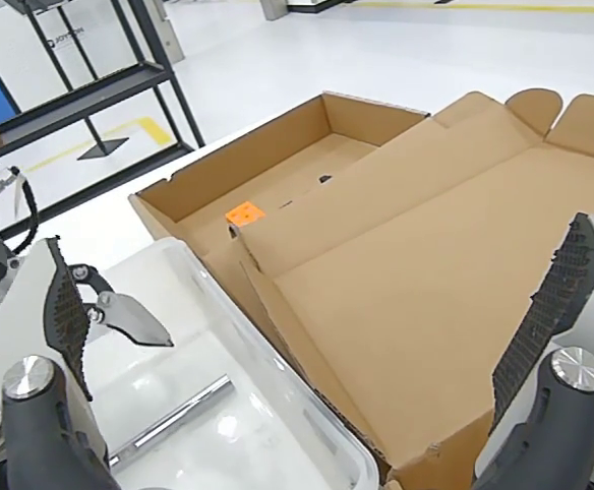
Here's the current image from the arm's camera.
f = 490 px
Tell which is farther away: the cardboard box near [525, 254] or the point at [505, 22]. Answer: The point at [505, 22], by depth.
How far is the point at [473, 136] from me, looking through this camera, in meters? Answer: The camera is 0.482 m from the point at [473, 136].
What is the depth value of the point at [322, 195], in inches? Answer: About 18.4 in from the camera.
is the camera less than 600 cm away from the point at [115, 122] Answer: Yes
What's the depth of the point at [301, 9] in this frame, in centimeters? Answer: That's 444.6 cm.
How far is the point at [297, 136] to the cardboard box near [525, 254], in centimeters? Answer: Roughly 42.5 cm.
